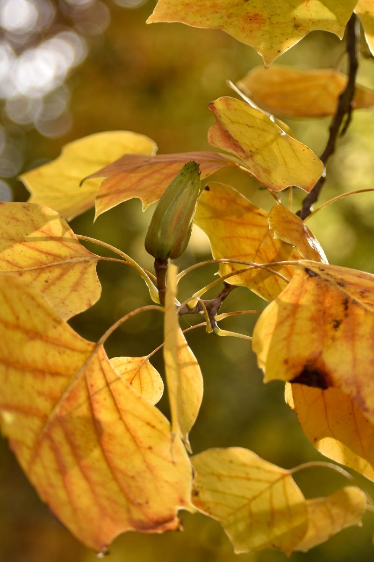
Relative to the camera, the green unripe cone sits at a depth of 438 millimetres.
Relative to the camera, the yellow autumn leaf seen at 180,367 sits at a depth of 409 millimetres.
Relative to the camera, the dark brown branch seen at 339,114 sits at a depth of 594 millimetres.
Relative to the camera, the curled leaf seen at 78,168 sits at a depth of 591 millimetres.
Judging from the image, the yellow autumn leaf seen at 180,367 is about 85 millimetres long.
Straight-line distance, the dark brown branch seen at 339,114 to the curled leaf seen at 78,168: 189 millimetres.
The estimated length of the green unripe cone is 54 millimetres.
